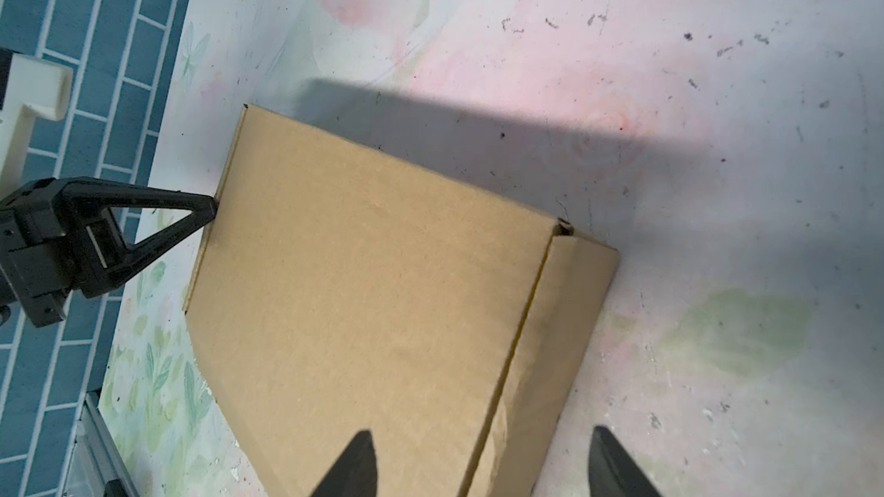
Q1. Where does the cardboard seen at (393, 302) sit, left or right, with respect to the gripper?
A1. Left, judging by the image.

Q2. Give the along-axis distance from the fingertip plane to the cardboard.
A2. Around 3.0in forward.

